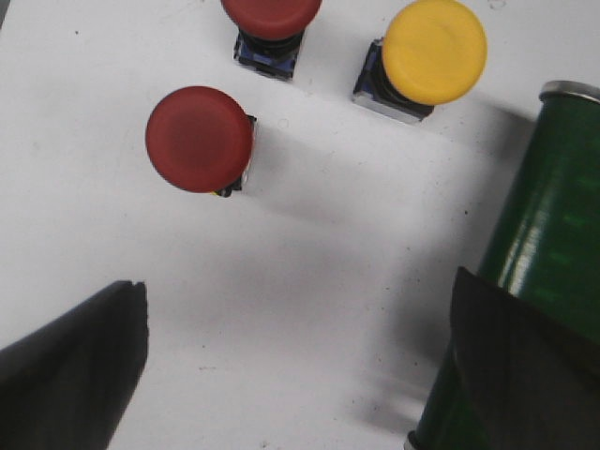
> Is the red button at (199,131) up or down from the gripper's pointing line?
up
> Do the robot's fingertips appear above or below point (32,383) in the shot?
above
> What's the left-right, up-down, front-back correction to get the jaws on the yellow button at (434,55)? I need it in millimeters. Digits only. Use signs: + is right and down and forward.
50, -64, 78
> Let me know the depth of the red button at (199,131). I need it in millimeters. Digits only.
168
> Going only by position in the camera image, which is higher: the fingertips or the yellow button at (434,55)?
the yellow button at (434,55)
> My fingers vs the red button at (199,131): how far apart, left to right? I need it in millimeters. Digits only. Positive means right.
-35
